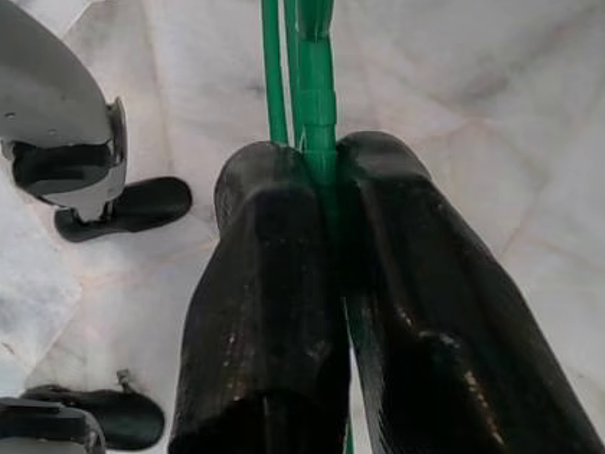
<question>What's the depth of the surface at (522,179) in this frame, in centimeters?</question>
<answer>In camera coordinates, the surface at (522,179) has a depth of 86.8 cm.</answer>
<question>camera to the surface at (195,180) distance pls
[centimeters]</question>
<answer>Seen from the camera, the surface at (195,180) lies at a depth of 76.0 cm.</answer>
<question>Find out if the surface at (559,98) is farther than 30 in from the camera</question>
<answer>yep</answer>
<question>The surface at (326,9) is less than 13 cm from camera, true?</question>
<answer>yep</answer>
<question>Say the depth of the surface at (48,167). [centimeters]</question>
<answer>Measured from the camera, the surface at (48,167) is 40.8 cm away.</answer>
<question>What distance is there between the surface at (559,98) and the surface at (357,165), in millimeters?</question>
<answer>A straight line from the surface at (559,98) to the surface at (357,165) would be 927 mm long.</answer>
